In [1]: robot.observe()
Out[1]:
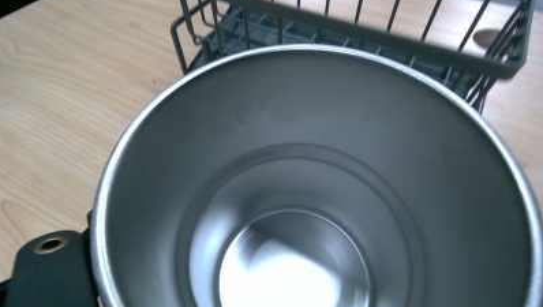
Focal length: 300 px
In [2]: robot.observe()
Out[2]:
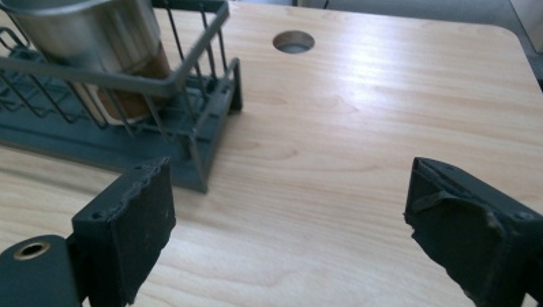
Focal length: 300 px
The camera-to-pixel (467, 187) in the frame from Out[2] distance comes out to 0.074 m.
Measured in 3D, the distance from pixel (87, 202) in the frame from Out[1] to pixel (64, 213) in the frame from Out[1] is 0.017 m.
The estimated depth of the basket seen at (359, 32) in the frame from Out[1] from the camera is 0.163 m.
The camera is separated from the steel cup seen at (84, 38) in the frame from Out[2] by 0.152 m.
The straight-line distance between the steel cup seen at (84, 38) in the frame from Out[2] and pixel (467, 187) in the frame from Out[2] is 0.179 m.
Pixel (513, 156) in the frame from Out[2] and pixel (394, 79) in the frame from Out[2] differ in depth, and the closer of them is pixel (513, 156) in the frame from Out[2].
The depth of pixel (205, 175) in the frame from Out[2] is 0.225 m.
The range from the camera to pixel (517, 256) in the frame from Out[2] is 0.061 m.
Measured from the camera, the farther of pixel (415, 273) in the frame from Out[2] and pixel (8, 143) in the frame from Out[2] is pixel (8, 143) in the frame from Out[2].
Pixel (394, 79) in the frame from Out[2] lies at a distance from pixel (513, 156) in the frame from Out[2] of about 0.122 m.
